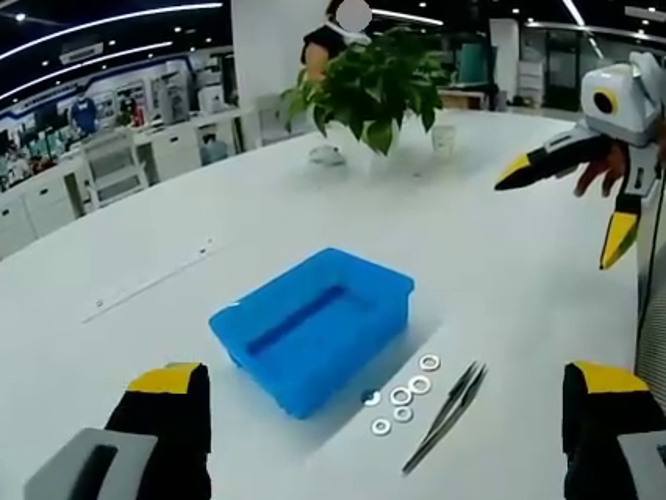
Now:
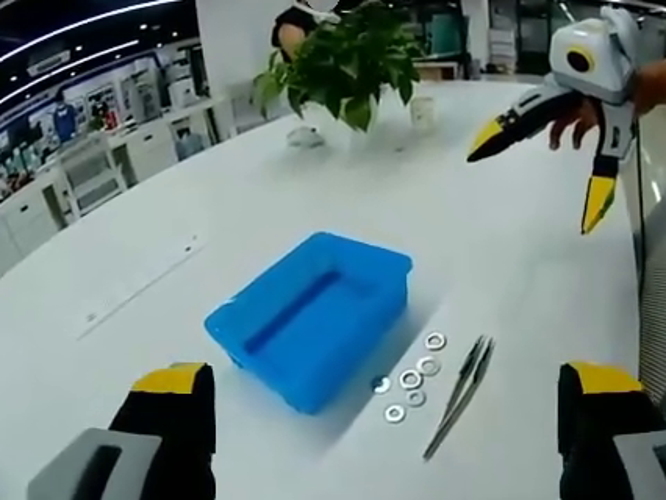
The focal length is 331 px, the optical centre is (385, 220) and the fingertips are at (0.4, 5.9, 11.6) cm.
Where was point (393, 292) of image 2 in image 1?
[393, 311]
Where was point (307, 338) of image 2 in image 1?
[306, 347]
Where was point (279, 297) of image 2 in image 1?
[284, 305]
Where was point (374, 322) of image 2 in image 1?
[372, 338]
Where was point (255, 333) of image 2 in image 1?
[258, 337]
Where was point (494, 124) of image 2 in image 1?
[523, 158]
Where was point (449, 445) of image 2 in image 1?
[431, 462]
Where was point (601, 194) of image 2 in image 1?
[621, 230]
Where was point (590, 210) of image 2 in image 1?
[609, 245]
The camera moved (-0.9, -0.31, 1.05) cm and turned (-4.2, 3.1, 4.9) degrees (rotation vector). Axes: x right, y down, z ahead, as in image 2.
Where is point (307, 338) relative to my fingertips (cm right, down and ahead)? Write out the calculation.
Same point in image 1: (306, 347)
Lens distortion: too large to triangulate
Estimated depth ≈ 29.5 cm
Right of the camera ≈ -7.5 cm
Down from the camera ≈ 11.3 cm
From the fingertips = (right, down, depth) - fingertips = (-7.5, 11.3, 29.5) - (0.4, 5.9, 11.6) = (-7.9, 5.4, 17.9) cm
Between the fingers? no
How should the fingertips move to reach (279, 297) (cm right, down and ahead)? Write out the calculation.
Same point in image 1: (284, 305)
Lens distortion: small
With the camera's turn undone = (284, 305) rotated by (4.2, -3.1, -4.9) degrees = (273, 290)
Shift in y = 290 - 297 = -7 px, too small to triangulate
Estimated depth ≈ 31.9 cm
Right of the camera ≈ -10.9 cm
Down from the camera ≈ 7.9 cm
From the fingertips = (right, down, depth) - fingertips = (-10.9, 7.9, 31.9) - (0.4, 5.9, 11.6) = (-11.3, 2.0, 20.3) cm
Between the fingers? no
